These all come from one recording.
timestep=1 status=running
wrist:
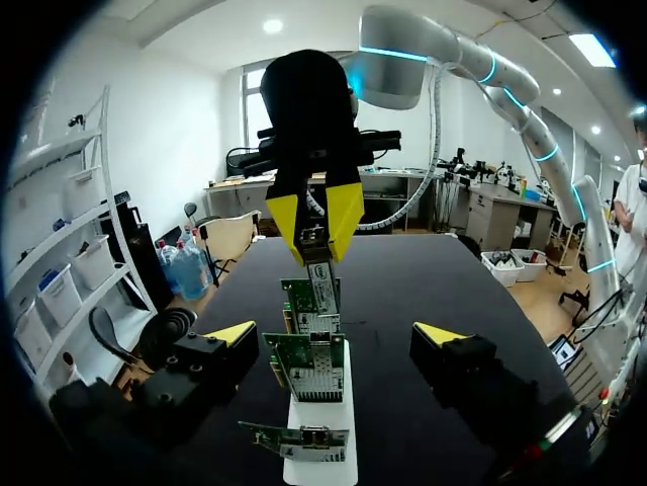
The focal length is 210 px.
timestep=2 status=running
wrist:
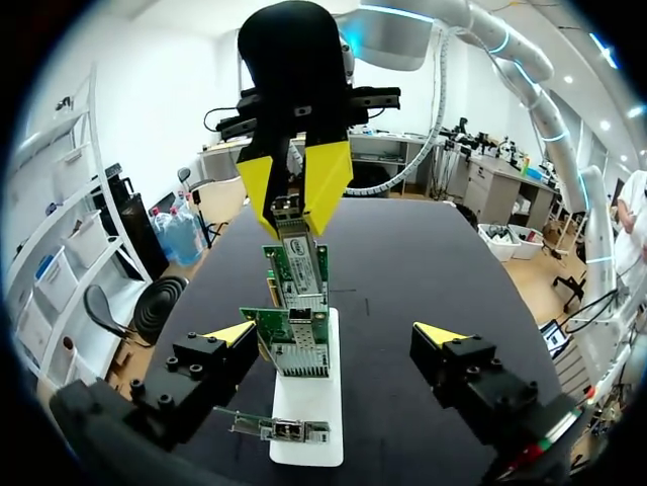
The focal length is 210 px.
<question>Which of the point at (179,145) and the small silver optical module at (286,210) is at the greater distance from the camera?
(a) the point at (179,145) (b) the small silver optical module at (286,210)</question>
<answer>a</answer>
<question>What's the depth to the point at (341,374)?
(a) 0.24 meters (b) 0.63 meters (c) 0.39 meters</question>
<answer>a</answer>
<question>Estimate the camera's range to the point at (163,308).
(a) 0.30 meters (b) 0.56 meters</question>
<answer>b</answer>
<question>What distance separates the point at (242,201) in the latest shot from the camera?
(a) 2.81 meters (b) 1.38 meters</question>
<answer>b</answer>
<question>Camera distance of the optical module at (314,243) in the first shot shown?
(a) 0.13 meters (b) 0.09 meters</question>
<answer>a</answer>
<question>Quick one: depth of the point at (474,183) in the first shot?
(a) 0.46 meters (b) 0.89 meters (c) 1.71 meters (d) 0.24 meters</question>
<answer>c</answer>
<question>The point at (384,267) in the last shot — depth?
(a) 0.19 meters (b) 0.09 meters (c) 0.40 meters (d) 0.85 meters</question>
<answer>c</answer>
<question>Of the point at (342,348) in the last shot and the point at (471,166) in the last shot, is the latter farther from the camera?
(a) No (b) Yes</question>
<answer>b</answer>
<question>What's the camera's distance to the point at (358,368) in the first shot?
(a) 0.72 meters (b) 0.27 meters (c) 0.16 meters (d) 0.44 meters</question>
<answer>b</answer>
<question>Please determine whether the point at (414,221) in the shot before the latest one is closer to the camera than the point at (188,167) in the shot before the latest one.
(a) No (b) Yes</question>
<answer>a</answer>
